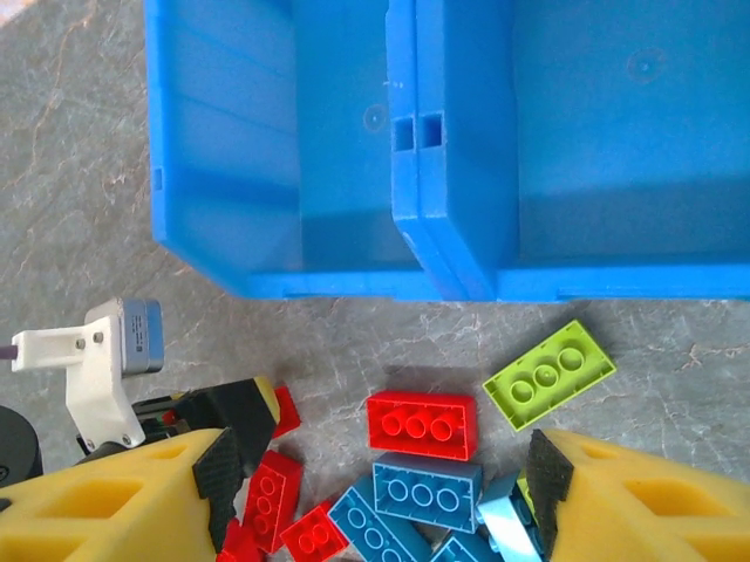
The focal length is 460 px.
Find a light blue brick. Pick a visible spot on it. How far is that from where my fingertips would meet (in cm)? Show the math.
Where the fingertips would meet: at (381, 449), depth ≈ 9.3 cm
Light blue brick: at (417, 488), depth ≈ 27.3 cm
Forward = object depth − fingertip depth = 27.3 − 9.3 = 18.0 cm
Right of the fingertips ≈ 2.2 cm
Down from the fingertips ≈ 9.2 cm
Total distance = √(forward² + right² + down²) = √(18.0² + 2.2² + 9.2²) = 20.3 cm
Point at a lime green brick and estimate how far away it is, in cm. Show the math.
Position in the image: (566, 363)
Edge pixels: (499, 409), (596, 344)
Span in pixels = √((596 − 499)² + (409 − 344)²) = 117 px
Physical span ≈ 6.4 cm
Distance from the camera = focal length × physical span / span in pixels = 460 × 6.4 / 117 = 25.2 cm
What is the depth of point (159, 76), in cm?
23.2
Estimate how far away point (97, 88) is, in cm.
44.2
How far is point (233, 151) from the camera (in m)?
0.274
